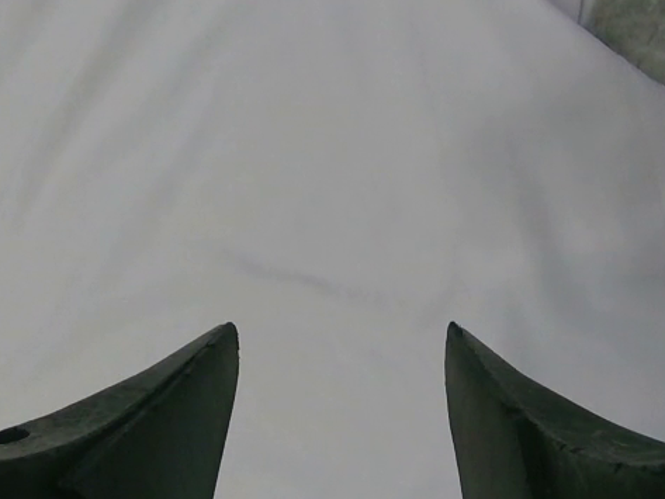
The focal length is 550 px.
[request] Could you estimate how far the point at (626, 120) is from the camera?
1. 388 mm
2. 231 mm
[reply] 2.
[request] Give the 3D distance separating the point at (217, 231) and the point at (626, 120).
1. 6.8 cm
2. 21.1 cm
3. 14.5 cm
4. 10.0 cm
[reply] 2.
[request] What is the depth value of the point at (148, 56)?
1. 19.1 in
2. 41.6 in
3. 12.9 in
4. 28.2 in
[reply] 3.
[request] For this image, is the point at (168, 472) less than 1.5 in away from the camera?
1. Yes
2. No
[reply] 2.
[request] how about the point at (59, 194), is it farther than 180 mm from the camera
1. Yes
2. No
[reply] 1.
